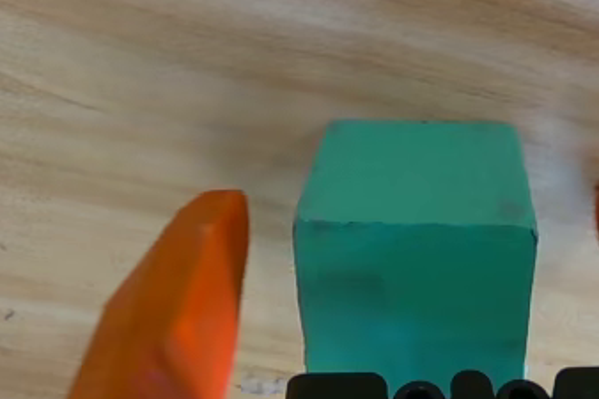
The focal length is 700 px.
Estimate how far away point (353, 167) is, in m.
0.127
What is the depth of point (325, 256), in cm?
11.5
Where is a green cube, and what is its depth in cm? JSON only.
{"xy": [415, 220], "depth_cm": 11.2}
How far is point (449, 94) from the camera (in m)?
0.145
